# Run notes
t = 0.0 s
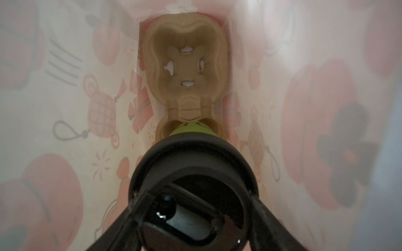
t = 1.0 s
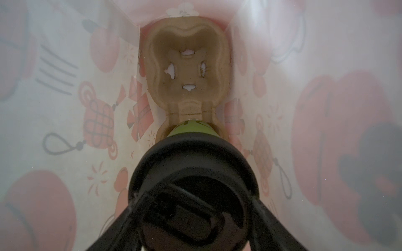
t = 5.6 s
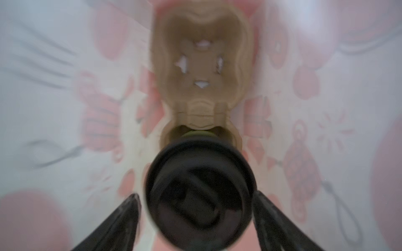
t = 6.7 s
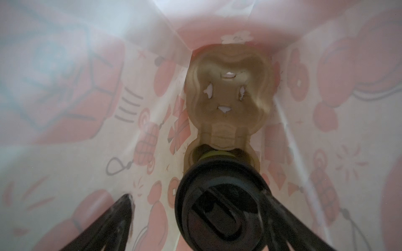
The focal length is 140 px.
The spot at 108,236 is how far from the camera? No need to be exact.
7 cm
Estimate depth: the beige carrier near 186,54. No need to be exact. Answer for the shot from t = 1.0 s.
19 cm
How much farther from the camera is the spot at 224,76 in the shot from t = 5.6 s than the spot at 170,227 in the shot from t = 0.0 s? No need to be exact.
9 cm
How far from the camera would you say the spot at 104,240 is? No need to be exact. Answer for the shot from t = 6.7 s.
7 cm
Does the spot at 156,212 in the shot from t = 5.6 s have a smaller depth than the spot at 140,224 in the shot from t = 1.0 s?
no
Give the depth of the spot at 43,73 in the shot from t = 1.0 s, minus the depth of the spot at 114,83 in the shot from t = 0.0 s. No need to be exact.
-6 cm
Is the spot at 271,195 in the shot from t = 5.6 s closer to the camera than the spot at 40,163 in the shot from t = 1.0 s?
no
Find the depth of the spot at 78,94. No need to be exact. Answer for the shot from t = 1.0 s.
9 cm
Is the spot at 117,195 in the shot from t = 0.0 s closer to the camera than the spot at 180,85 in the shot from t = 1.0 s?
yes
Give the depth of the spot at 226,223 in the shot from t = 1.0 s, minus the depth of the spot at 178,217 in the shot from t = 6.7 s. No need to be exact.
-4 cm
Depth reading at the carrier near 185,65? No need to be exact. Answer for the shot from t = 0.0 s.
20 cm
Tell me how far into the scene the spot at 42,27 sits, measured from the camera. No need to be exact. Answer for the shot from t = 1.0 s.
7 cm
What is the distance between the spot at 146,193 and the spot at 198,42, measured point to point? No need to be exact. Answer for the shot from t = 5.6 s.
15 cm
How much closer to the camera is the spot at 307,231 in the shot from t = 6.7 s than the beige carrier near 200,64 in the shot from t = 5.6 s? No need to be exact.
10 cm
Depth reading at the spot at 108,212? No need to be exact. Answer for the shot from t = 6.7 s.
8 cm
